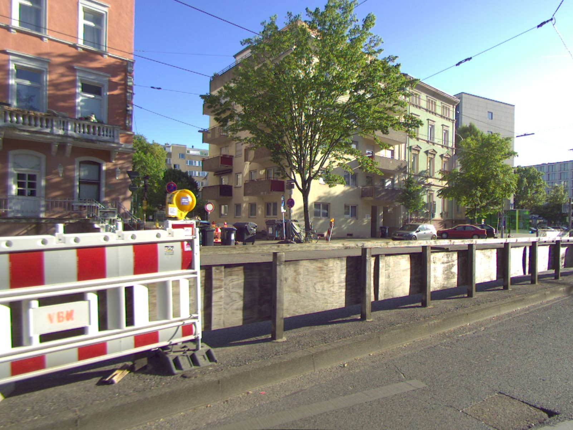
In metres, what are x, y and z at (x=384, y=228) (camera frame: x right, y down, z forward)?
(9.40, 1.19, 33.59)

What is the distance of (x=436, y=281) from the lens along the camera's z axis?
5849 mm

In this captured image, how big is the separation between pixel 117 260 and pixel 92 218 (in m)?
15.6

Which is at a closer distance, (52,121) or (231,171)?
(52,121)

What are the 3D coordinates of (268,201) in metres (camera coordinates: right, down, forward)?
(-1.48, -1.13, 30.05)

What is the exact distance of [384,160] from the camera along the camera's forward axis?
32.2m

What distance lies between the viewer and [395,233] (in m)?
26.3

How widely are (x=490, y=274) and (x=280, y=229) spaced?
18.8m

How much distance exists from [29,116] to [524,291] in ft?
63.1

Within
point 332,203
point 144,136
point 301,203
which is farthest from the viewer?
point 144,136

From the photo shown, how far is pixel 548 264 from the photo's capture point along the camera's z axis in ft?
29.0

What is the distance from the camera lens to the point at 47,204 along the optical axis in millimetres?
17014

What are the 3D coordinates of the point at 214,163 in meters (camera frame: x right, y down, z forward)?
(-6.80, -4.71, 33.56)

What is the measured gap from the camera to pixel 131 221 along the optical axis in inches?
686

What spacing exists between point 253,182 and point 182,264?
82.7 ft

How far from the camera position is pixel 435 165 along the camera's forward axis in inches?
1617

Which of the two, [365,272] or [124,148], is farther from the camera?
[124,148]

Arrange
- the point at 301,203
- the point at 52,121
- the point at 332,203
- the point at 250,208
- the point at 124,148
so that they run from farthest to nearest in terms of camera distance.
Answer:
the point at 250,208, the point at 332,203, the point at 301,203, the point at 124,148, the point at 52,121

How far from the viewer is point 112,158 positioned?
61.4 ft

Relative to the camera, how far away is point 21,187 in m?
16.6

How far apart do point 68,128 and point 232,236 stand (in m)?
9.76

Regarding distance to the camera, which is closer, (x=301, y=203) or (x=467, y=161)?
(x=301, y=203)

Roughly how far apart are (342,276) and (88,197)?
17.4 m
